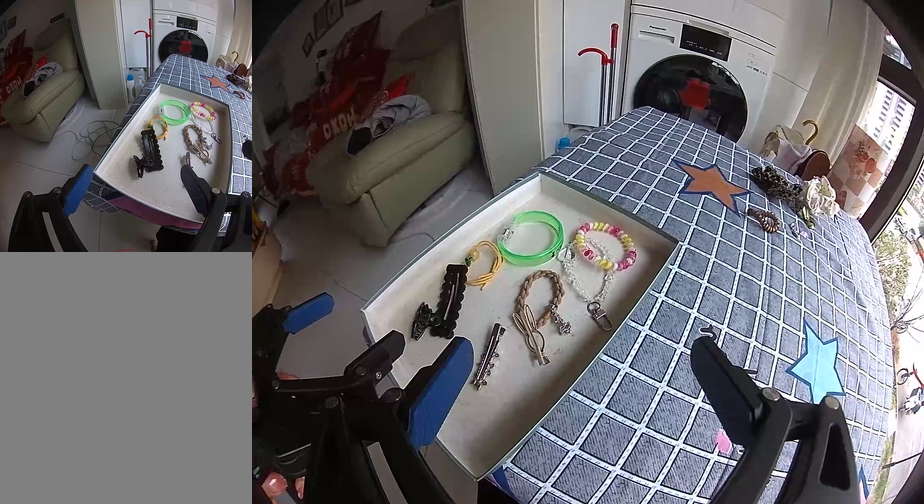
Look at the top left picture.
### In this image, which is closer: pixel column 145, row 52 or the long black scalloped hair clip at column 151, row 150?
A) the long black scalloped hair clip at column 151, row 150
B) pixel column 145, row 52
A)

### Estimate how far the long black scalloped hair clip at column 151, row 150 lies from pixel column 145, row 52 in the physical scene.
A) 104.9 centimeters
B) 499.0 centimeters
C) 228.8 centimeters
A)

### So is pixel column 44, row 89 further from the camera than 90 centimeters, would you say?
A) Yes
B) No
B)

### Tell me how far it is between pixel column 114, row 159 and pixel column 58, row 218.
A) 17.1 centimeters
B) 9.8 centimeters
A)

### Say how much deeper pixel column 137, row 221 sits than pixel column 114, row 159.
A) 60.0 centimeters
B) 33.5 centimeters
B)

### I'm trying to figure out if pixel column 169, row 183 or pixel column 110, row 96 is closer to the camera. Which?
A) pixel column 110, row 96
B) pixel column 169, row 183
B)

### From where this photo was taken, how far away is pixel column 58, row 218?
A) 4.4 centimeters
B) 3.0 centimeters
A)

